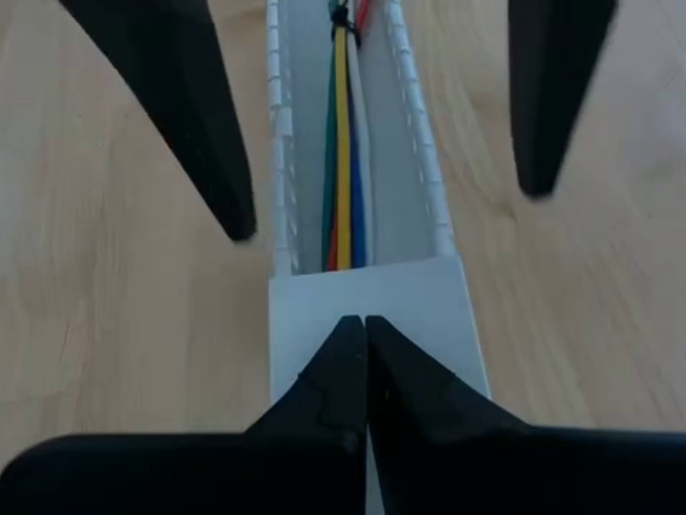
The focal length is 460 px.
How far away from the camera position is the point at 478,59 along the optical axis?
21.1 cm

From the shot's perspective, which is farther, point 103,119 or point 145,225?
point 103,119

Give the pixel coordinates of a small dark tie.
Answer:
[339, 22]

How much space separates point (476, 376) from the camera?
0.098 m

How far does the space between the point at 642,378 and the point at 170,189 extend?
0.611ft

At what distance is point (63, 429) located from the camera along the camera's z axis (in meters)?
0.157

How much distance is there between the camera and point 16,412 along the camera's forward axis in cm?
16.2

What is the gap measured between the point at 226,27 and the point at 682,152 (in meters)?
0.213

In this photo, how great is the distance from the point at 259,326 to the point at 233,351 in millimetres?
12

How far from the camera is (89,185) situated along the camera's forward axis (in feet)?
0.678

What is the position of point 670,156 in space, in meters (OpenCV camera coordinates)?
(0.119, -0.037, 0.177)

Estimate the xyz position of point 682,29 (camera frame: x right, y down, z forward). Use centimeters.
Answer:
(14.2, -9.6, 20.4)

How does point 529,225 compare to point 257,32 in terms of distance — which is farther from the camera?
point 257,32

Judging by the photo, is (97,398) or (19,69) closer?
(97,398)

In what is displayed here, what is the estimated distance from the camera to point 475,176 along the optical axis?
18.4 cm

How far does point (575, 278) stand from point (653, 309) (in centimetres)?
2.4

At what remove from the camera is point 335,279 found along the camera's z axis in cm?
11.0

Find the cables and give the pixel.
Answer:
(342, 136)

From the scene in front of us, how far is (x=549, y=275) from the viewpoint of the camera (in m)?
0.162
